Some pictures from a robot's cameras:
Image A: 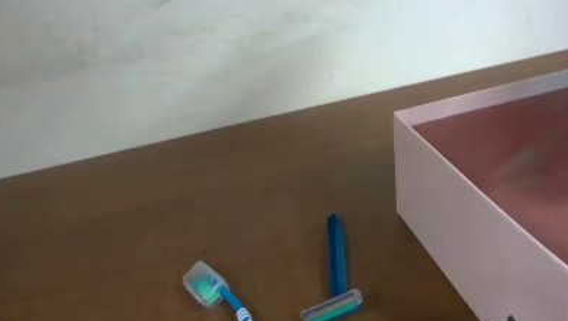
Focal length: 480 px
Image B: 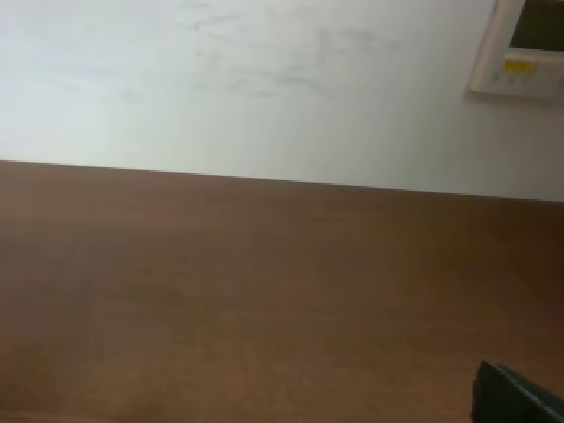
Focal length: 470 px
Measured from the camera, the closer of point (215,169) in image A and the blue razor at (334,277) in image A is the blue razor at (334,277) in image A.
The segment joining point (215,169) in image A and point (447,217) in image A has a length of 28 cm.
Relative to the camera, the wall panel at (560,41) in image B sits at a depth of 60 cm.
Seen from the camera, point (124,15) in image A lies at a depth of 55 cm.
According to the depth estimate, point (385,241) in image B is 54 cm from the camera.
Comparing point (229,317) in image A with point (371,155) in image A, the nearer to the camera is point (229,317) in image A.
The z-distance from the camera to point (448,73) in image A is 65 cm.
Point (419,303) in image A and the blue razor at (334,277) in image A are 6 cm apart.
